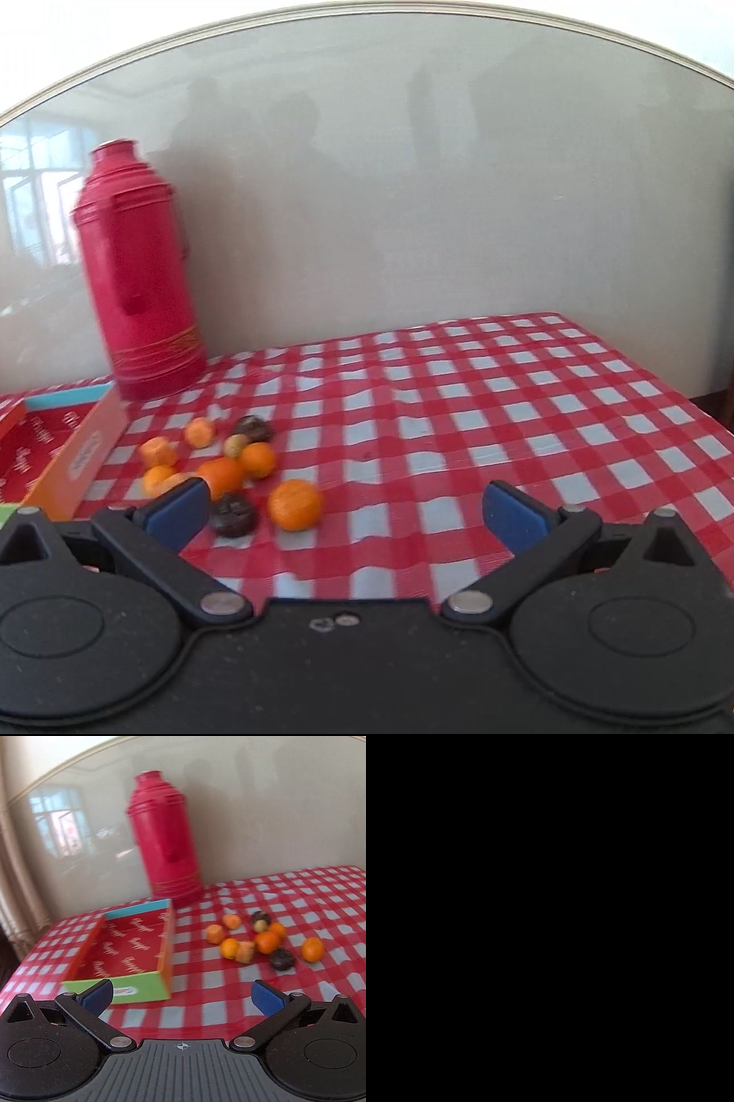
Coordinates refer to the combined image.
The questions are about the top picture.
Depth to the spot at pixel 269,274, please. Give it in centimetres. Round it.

Approx. 64 centimetres.

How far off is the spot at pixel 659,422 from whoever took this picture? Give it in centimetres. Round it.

Approx. 35 centimetres.

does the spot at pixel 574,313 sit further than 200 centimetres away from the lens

No.

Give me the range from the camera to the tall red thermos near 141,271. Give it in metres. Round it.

Approx. 0.47 metres.

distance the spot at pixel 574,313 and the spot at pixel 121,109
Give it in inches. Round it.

Approx. 34 inches.

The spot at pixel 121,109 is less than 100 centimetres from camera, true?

Yes.

